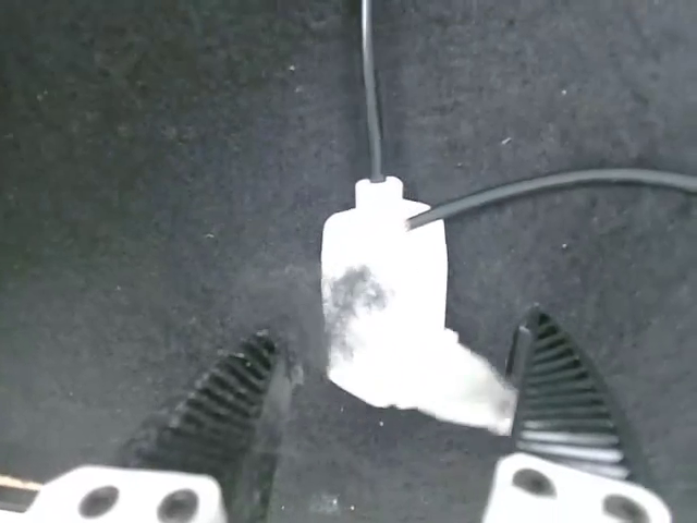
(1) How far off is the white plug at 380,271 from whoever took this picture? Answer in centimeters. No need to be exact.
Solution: 14 cm
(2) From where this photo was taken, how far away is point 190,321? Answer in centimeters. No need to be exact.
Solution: 15 cm
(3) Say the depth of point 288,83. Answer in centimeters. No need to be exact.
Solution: 12 cm
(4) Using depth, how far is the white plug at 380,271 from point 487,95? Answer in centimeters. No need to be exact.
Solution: 5 cm
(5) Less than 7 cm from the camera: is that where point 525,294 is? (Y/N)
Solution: N
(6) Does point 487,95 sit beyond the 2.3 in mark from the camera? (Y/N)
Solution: Y
